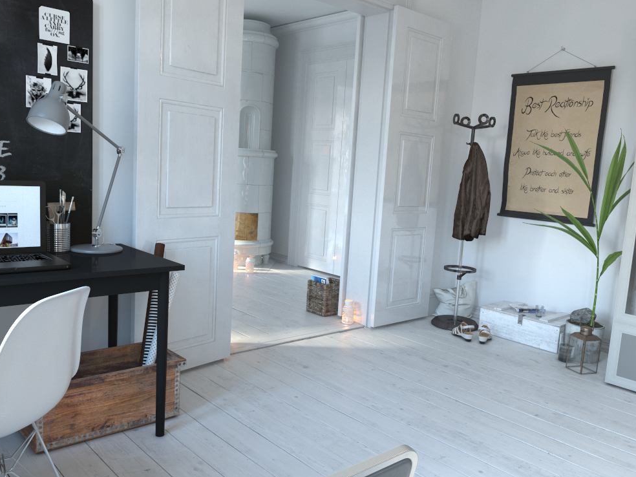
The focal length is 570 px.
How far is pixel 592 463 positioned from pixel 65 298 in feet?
7.34

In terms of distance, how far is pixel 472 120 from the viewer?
194 inches

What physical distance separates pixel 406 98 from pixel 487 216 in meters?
1.08

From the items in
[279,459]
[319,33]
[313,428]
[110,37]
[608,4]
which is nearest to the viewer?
[279,459]

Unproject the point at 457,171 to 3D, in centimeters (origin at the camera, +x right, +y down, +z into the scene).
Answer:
(120, -57, 491)

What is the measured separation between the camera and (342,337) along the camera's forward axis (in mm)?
4100

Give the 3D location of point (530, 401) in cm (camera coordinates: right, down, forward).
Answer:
(116, 89, 310)

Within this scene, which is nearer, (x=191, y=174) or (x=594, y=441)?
(x=594, y=441)

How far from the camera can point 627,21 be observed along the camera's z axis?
3974mm

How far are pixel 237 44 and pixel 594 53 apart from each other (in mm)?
2626

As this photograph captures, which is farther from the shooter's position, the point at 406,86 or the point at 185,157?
the point at 406,86

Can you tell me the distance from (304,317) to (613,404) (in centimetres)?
228

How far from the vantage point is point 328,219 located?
21.0 feet

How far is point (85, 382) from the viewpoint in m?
2.34

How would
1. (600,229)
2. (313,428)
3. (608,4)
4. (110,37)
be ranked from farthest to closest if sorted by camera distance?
1. (608,4)
2. (600,229)
3. (110,37)
4. (313,428)

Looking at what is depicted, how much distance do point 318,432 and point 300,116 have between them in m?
4.67

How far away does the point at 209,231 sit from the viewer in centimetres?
323

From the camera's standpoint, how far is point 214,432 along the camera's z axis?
8.36 ft

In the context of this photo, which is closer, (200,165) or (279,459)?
(279,459)

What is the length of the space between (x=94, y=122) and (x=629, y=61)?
11.5 feet

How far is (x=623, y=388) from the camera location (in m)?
3.39

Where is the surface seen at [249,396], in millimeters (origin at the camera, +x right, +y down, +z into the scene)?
(-353, 819, 2959)

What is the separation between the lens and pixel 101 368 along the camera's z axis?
2.70 m
